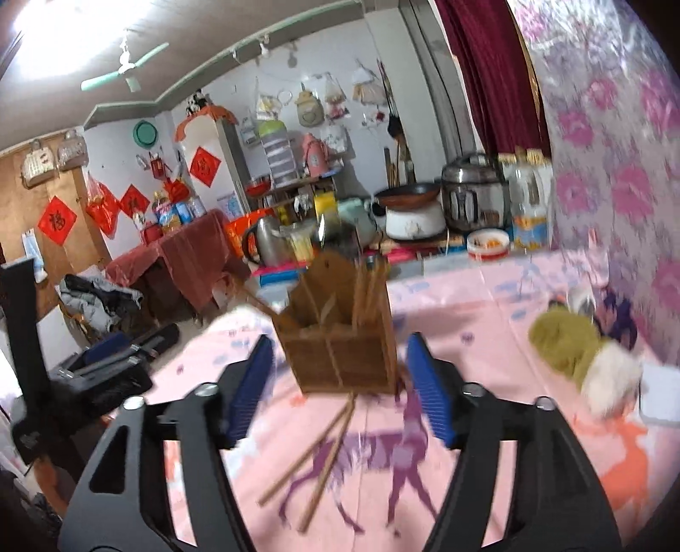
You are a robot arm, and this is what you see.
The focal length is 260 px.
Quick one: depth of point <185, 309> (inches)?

88.4in

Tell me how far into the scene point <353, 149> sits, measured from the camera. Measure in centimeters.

226.0cm

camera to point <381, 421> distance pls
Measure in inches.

11.2in

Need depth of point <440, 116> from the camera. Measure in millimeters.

1800mm

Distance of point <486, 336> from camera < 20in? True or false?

true

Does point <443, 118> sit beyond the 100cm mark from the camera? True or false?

true

